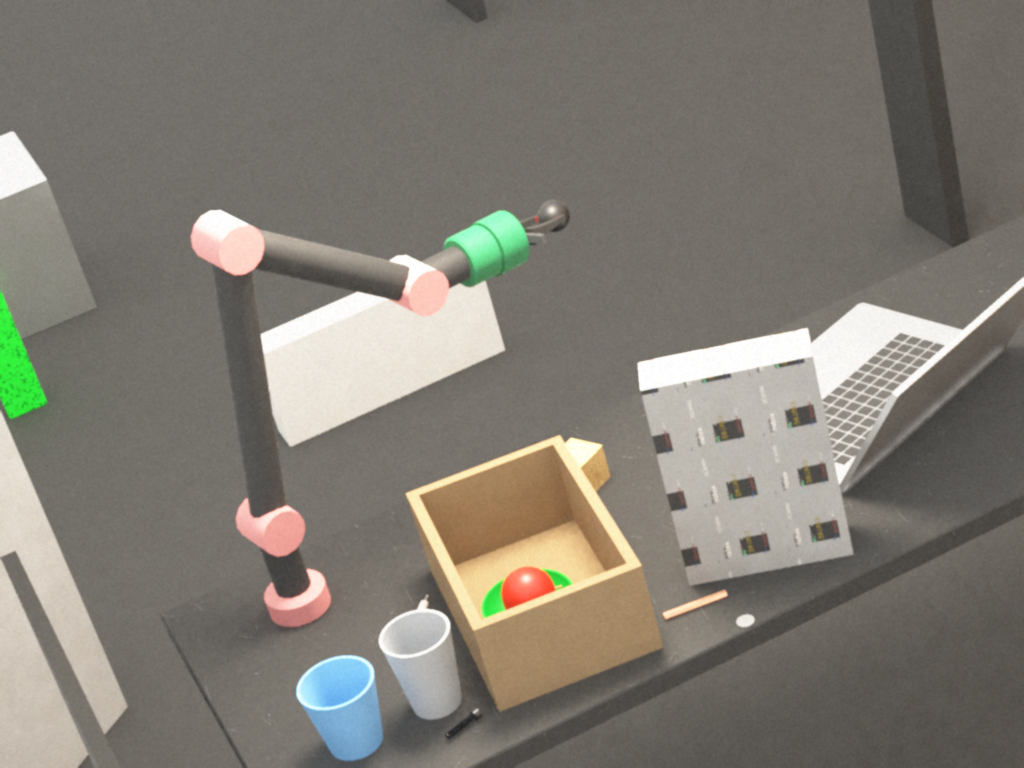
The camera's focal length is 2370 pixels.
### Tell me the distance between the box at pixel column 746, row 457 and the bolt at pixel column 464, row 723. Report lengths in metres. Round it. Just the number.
0.4

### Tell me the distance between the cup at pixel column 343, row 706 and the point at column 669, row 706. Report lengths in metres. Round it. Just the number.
1.1

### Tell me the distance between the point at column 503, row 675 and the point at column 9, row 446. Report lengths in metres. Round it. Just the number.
1.2

